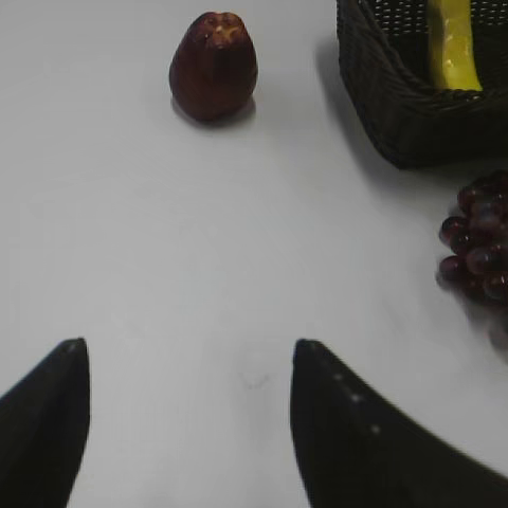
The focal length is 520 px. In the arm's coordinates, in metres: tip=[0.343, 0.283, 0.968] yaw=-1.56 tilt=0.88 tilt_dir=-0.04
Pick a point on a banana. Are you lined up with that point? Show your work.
Banana: at (454, 42)
Going straight down, the gripper lands at: (162, 475)
Offset right in the picture ≈ 0.222 m
Offset up in the picture ≈ 0.313 m
Picture right, in the arm's axes = (cos(yaw), sin(yaw)) = (cos(-1.56), sin(-1.56)) = (0.011, -1.000)
Picture up, in the arm's axes = (-sin(yaw), cos(yaw)) = (1.000, 0.011)
Move = offset right × picture right + offset up × picture up = 0.222 × (0.011, -1.000) + 0.313 × (1.000, 0.011) = (0.315, -0.219) m
Target = tip + move = (0.343, 0.283) + (0.315, -0.219) = (0.658, 0.064) m
Length of the move = √(0.315² + (-0.219)²) = 0.384 m
Lined up (within 0.02 m)? 0.384 ≥ 0.02, so no
